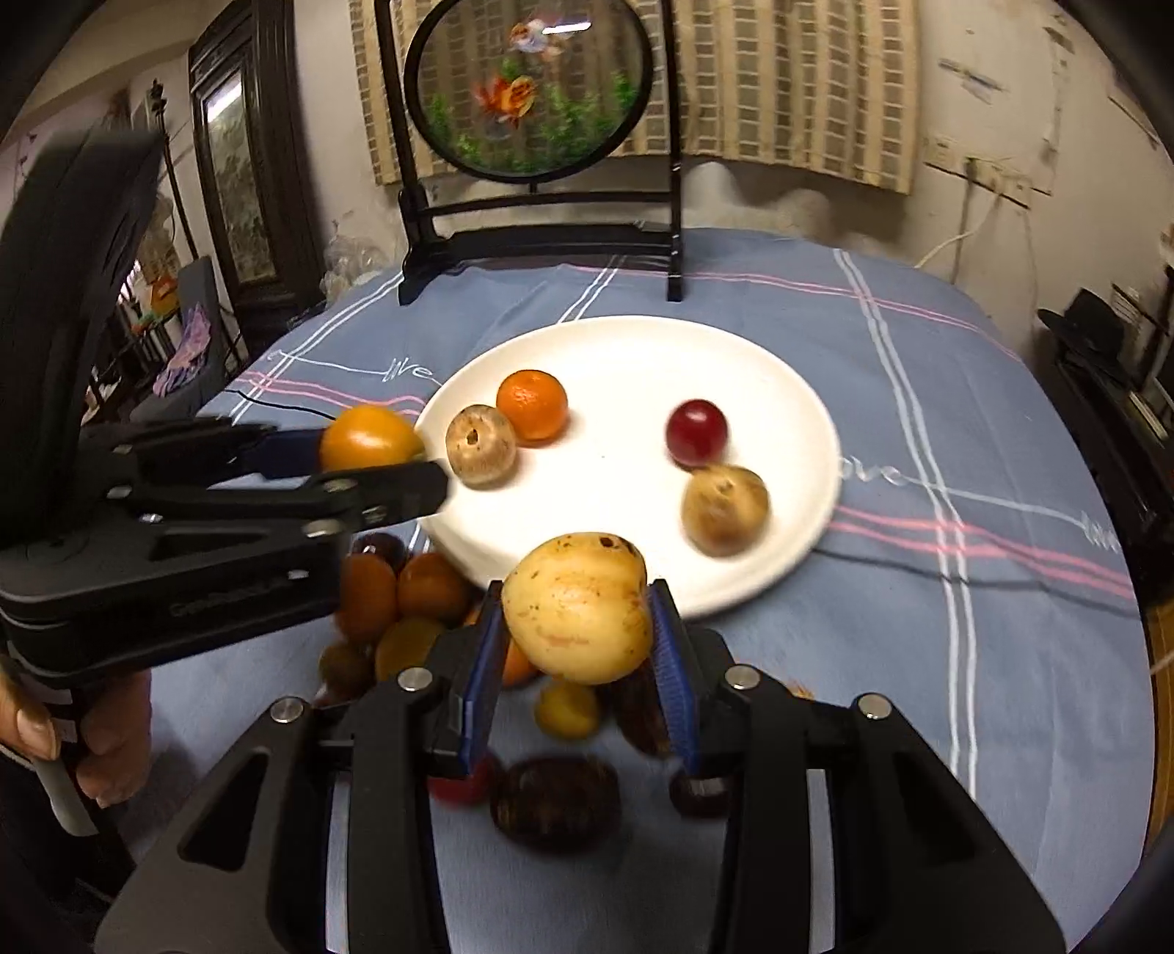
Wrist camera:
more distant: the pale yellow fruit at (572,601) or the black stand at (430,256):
The black stand
